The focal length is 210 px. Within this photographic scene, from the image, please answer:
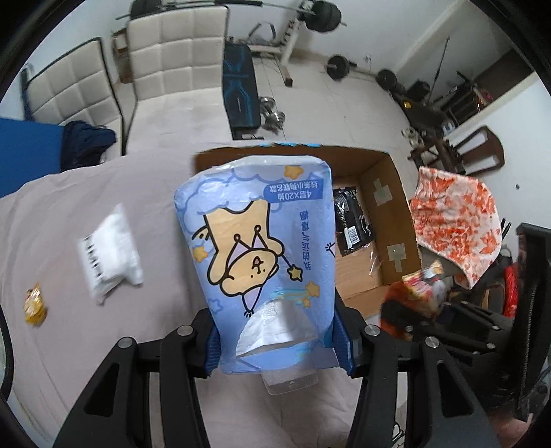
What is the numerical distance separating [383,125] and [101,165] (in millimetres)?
2114

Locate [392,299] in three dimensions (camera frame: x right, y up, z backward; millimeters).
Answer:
(93, -55, -146)

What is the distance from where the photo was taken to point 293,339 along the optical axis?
0.286ft

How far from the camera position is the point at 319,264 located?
81 mm

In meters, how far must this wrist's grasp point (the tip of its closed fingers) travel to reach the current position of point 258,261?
0.06

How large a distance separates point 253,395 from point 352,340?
31.4cm

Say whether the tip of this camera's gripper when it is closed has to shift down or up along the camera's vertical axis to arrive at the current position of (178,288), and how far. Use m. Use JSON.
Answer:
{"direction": "down", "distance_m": 0.052}

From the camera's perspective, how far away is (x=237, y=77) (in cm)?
111.6

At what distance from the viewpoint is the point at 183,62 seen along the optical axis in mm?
575

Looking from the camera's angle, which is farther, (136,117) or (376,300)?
(136,117)

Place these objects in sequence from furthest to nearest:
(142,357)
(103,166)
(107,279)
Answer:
(103,166) → (107,279) → (142,357)

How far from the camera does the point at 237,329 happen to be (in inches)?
3.25

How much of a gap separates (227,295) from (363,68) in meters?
2.73

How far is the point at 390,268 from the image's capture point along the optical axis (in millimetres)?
370

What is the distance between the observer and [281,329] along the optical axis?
86mm

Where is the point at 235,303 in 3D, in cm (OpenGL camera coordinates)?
(-1.6, -2.8, -8.0)

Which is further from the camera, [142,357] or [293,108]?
[293,108]

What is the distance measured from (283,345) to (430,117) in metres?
3.14

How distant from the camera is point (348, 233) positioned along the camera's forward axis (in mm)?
368

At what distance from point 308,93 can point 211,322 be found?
1845mm

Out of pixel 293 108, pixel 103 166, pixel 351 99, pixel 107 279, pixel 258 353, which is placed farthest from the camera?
pixel 351 99

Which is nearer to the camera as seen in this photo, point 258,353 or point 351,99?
point 258,353

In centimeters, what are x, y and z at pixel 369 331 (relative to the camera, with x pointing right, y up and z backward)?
(3.8, -4.1, -7.4)

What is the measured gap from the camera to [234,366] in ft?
0.29

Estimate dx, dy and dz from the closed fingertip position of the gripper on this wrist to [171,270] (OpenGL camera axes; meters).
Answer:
(-0.163, -0.024, -0.166)

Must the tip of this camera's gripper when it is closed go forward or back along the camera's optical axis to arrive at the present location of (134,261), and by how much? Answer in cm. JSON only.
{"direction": "forward", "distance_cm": 12.8}

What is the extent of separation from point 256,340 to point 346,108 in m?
1.95
